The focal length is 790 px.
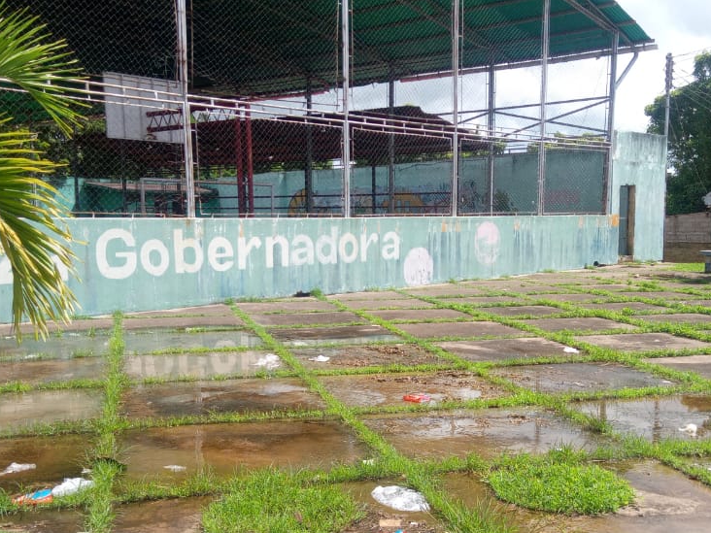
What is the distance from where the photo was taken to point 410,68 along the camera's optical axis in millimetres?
24781

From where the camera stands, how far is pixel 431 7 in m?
21.5

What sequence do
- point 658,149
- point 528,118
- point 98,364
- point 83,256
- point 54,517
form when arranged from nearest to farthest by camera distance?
1. point 54,517
2. point 98,364
3. point 83,256
4. point 528,118
5. point 658,149

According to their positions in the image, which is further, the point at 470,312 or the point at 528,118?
the point at 528,118

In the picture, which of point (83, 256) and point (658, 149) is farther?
point (658, 149)

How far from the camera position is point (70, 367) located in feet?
26.1

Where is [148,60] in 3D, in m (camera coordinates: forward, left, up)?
(23.53, 5.89, 5.85)

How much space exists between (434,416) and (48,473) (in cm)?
279

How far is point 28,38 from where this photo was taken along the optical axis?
3.95 m

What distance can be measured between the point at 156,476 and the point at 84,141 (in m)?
18.5

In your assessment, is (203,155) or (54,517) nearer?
(54,517)

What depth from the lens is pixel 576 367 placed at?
7.96 m

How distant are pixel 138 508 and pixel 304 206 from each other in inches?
905

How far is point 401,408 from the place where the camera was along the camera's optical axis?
6.26 m

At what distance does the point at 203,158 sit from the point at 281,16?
4484mm

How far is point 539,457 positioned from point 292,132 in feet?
66.4

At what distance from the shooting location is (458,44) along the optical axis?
17992 millimetres

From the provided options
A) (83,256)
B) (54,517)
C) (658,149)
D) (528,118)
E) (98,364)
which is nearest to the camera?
(54,517)

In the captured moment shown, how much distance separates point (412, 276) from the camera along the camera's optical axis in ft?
54.4

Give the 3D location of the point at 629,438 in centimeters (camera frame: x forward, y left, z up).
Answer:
(532, -192, -120)

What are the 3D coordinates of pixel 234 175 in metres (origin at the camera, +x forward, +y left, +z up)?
(28.73, 4.26, 3.21)

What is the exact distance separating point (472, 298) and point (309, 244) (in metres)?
3.15

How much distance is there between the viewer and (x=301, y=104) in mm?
18558
